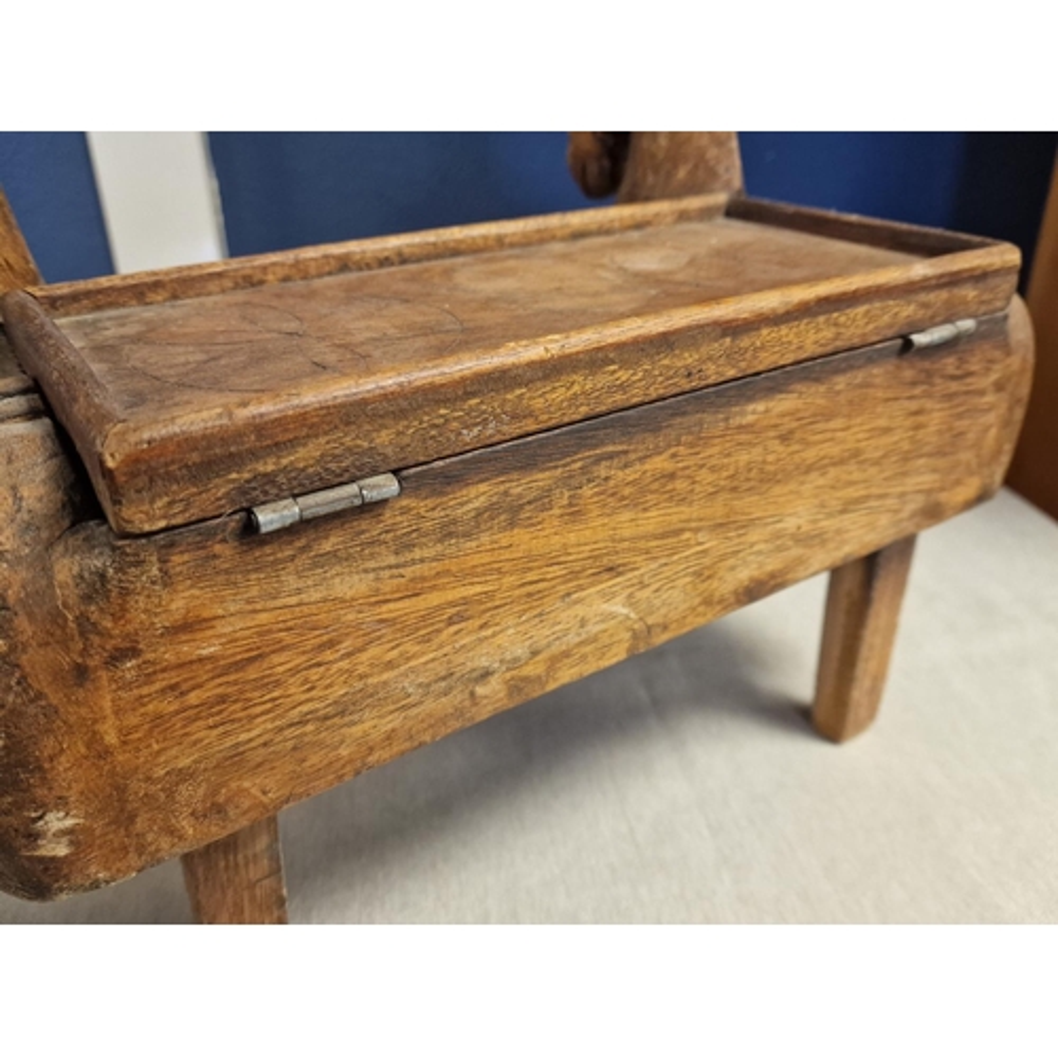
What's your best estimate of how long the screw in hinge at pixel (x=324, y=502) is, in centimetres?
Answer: 3.1 cm.
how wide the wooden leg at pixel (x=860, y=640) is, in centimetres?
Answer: 2.1 cm.
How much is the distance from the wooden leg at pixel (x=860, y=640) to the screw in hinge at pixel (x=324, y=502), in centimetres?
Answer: 20.9 cm.
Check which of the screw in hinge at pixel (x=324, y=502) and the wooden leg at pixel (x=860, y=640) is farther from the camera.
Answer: The wooden leg.
